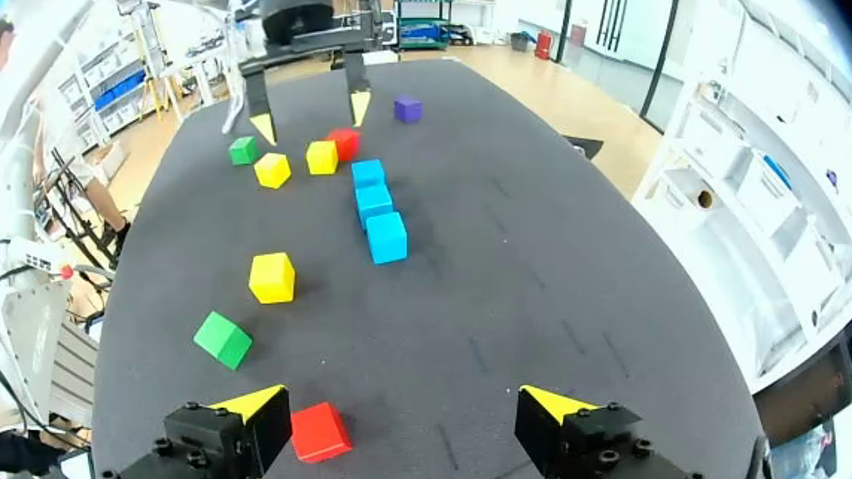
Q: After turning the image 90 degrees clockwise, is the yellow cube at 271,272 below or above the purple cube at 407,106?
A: above
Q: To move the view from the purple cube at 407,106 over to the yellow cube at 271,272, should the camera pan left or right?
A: left
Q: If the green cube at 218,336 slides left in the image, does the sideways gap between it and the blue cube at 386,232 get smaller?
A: no
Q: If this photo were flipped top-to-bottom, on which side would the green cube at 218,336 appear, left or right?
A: left
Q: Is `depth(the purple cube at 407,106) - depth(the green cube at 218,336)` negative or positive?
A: positive
